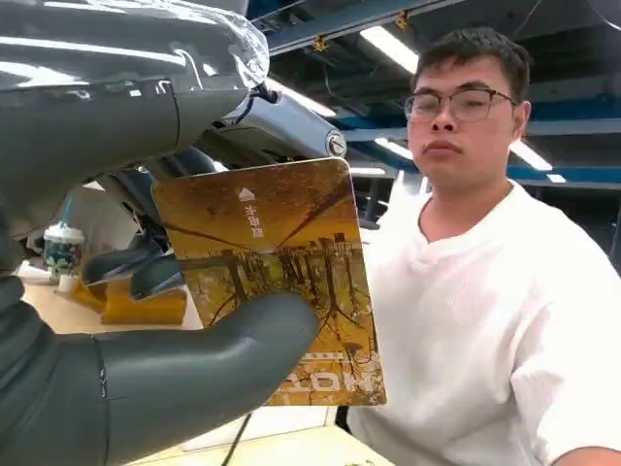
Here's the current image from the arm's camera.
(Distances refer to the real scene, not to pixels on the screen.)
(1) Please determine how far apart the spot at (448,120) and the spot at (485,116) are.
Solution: 2.0in
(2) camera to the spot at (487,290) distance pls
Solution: 22.5in
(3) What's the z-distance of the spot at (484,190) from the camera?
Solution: 25.0in
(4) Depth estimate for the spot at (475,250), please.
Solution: 23.6in
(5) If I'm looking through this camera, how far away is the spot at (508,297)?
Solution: 21.7in
